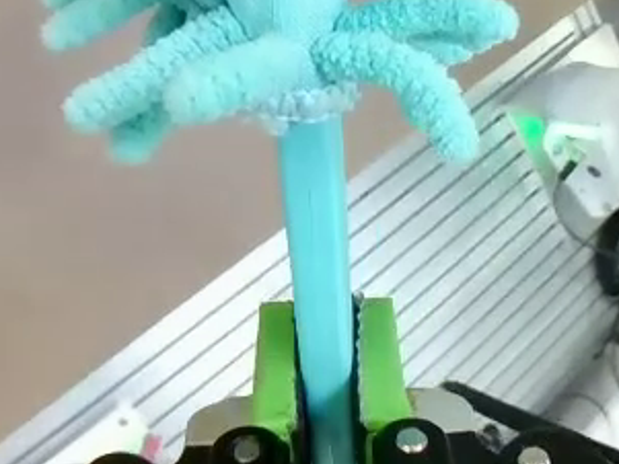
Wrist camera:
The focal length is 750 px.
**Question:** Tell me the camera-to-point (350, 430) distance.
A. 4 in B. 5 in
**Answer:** B

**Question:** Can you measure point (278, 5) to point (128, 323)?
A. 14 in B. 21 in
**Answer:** B

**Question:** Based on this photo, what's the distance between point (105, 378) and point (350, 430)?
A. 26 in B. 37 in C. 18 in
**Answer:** A

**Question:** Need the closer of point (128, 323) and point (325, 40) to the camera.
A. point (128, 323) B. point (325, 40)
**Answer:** B

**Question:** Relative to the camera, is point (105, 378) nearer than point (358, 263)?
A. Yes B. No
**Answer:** A

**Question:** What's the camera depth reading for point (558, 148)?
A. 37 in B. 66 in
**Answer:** A

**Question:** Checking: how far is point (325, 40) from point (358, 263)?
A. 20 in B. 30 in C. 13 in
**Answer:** B

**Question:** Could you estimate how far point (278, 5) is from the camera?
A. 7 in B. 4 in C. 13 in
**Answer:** B

